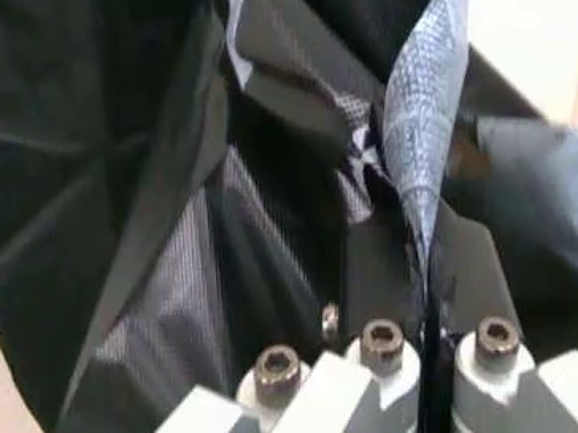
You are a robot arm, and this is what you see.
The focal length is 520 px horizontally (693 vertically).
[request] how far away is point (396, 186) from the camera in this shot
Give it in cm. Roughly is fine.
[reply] about 12 cm
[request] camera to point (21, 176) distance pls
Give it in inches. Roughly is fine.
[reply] about 11 in
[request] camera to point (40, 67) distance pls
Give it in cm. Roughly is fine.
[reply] about 26 cm
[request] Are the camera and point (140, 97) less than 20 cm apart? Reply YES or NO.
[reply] NO
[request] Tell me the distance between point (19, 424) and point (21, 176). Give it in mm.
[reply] about 179 mm
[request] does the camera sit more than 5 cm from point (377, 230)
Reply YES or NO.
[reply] YES
